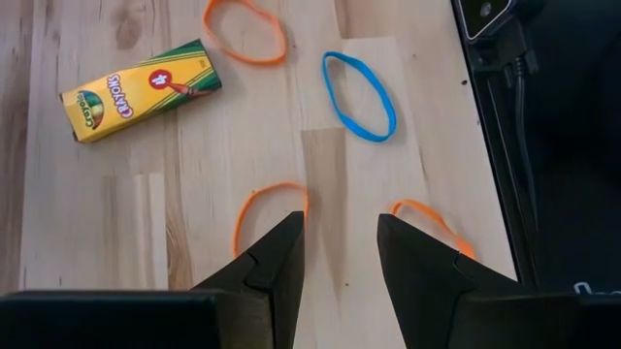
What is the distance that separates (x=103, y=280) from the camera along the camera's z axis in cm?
19.3

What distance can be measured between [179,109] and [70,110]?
0.07m

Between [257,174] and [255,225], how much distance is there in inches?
1.33

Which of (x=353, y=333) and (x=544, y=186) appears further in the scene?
(x=544, y=186)

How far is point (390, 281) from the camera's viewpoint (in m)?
0.09

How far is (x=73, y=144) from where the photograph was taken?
209 mm

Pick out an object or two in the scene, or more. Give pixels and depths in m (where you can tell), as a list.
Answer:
- yellow crayon packet (141, 89): 0.206 m
- blue band (359, 95)

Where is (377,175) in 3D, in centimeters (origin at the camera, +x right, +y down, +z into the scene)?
(4.5, -0.1, 21.9)

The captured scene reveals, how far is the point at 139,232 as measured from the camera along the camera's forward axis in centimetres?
20.1

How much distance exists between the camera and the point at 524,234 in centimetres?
21.8

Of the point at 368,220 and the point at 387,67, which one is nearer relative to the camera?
the point at 368,220

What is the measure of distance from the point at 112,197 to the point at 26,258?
0.198ft

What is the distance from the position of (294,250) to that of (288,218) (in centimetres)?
2.0

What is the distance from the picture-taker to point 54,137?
0.21 m

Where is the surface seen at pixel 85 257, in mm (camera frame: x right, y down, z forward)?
(-142, 50, 195)

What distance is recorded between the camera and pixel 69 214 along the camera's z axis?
20.0cm

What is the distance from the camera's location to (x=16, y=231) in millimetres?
196
